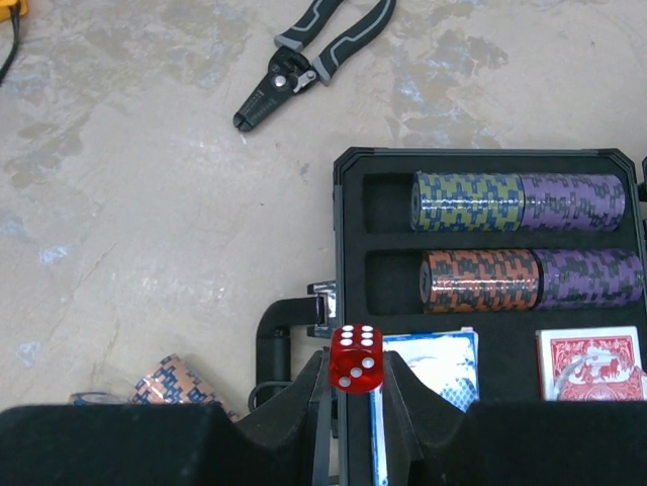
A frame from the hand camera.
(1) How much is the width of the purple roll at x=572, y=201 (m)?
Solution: I'd estimate 0.035 m.
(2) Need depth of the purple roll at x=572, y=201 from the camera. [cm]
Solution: Close to 27.9 cm.
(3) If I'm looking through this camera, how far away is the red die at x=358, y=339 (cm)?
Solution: Around 14.9 cm.
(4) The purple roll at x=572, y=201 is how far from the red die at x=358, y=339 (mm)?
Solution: Best guess: 197 mm.
